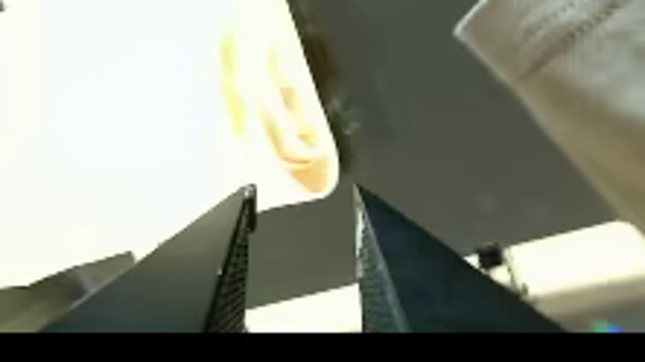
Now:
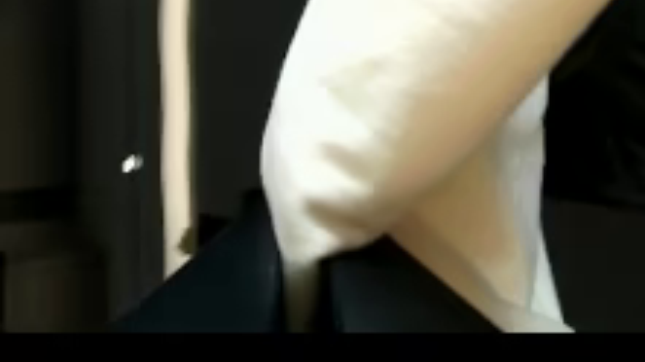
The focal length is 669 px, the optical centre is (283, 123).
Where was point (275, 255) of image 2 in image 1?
on the gripper
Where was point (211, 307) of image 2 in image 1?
on the gripper
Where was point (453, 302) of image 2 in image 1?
on the gripper
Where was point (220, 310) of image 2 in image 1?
on the gripper
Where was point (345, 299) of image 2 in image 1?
on the gripper
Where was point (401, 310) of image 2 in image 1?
on the gripper
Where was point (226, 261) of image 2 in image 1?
on the gripper
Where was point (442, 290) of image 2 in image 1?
on the gripper
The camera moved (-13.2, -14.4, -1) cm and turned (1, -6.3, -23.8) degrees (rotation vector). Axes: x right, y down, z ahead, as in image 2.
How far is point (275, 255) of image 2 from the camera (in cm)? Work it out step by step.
Match in image 1: it moves with the camera, so can't triangulate
Depth ≈ 12.6 cm
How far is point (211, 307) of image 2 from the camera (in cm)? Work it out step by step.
Match in image 1: it moves with the camera, so can't triangulate
Depth ≈ 10.4 cm
